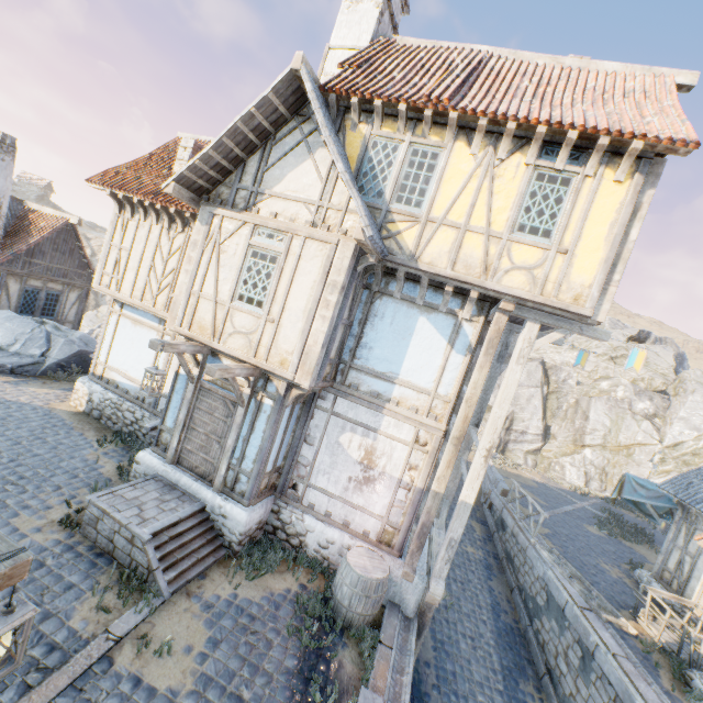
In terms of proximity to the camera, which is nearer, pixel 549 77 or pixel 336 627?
pixel 336 627

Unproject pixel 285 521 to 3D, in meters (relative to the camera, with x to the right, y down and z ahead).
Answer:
(-1.55, 3.96, 8.20)

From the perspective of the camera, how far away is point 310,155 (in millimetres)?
7492

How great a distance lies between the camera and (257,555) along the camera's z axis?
7.37 metres

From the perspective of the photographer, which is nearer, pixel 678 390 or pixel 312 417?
pixel 312 417

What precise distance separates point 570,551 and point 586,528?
402cm

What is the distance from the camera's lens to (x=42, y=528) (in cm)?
661

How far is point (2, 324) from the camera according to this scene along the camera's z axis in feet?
44.3

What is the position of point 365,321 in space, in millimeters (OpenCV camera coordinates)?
(312, -685, 7977)

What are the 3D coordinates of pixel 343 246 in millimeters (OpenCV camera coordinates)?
(-163, -2076, 6957)

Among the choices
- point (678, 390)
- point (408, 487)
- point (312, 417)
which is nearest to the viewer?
point (408, 487)

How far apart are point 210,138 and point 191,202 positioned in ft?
18.8

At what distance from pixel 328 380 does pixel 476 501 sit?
14.1m

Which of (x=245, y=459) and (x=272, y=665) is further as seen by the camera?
(x=245, y=459)

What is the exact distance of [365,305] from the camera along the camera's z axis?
7.99m

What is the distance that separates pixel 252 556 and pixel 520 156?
31.7ft

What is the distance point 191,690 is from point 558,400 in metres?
42.1

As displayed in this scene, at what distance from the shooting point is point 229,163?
7938 mm

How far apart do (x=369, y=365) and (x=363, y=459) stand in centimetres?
214

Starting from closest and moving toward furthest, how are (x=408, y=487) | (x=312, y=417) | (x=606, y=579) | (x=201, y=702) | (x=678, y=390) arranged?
(x=201, y=702)
(x=408, y=487)
(x=312, y=417)
(x=606, y=579)
(x=678, y=390)

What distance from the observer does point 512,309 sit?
267 inches

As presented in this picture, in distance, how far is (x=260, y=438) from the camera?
763 cm

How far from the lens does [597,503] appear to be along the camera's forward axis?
69.7 ft
